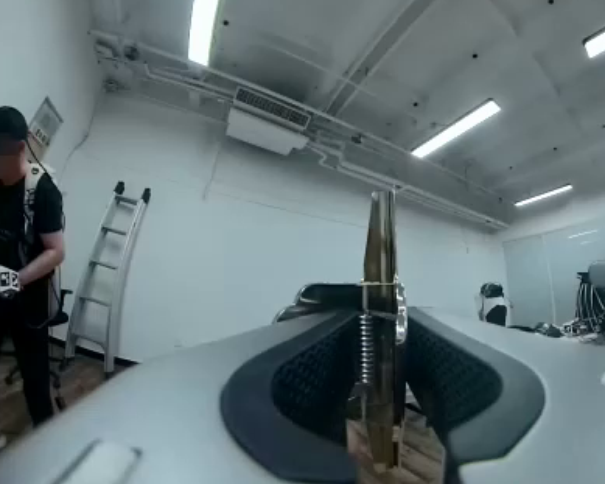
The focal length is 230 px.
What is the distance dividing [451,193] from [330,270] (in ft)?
2.315

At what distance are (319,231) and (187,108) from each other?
0.569m

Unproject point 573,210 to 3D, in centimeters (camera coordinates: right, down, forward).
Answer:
(157.4, -11.5, 79.4)

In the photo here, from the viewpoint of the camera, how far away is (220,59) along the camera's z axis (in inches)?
21.15

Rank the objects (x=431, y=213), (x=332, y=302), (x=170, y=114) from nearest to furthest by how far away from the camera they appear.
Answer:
1. (x=332, y=302)
2. (x=170, y=114)
3. (x=431, y=213)

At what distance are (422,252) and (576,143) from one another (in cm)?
89.4

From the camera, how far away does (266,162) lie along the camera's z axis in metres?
0.738

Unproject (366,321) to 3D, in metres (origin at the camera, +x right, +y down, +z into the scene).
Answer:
(0.026, 0.035, 0.098)

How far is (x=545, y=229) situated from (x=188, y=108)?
1913 millimetres

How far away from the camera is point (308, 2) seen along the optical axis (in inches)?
13.58

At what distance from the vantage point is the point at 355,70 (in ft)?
1.520

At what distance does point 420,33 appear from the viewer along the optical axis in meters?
0.379

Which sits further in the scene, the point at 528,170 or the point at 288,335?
the point at 528,170

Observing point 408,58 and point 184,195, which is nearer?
point 408,58

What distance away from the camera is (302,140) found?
0.612 meters

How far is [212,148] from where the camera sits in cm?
67.8

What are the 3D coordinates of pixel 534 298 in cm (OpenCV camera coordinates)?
(145.4, 44.9, 105.7)

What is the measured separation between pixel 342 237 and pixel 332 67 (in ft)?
1.770

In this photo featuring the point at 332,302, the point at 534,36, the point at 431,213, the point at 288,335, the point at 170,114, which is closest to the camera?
the point at 288,335

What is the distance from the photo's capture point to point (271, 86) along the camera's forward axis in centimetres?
60.7

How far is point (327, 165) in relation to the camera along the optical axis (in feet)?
2.438

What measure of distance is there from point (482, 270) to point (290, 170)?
1.278 metres
